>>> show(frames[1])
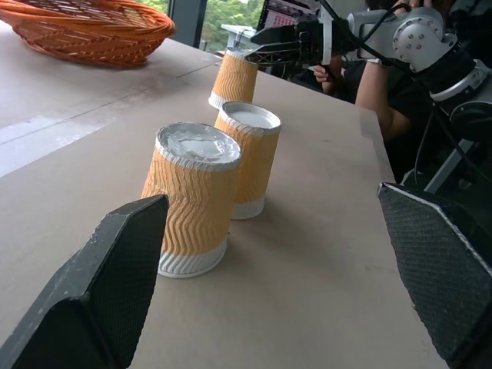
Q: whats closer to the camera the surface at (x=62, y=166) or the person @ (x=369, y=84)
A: The surface at (x=62, y=166).
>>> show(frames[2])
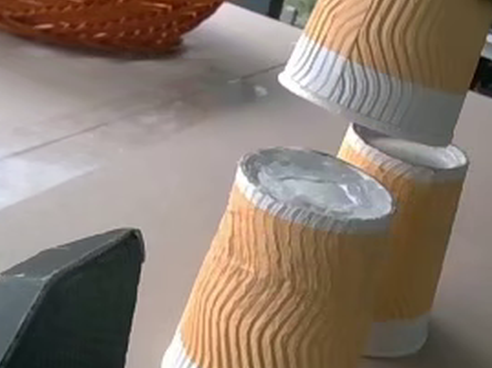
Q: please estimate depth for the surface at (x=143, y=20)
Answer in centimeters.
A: About 55.7 centimeters.
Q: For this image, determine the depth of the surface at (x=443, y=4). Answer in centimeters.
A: About 24.6 centimeters.
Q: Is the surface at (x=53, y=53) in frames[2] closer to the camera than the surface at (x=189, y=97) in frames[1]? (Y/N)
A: N.
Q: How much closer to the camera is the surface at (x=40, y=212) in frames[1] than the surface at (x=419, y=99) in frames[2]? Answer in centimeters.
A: 4.0 centimeters.
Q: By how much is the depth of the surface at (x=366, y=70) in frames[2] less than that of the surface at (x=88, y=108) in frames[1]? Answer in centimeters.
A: 10.5 centimeters.
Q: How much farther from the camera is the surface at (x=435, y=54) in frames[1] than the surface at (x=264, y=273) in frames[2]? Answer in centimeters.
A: 13.2 centimeters.
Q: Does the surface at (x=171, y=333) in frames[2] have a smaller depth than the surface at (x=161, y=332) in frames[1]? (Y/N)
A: N.
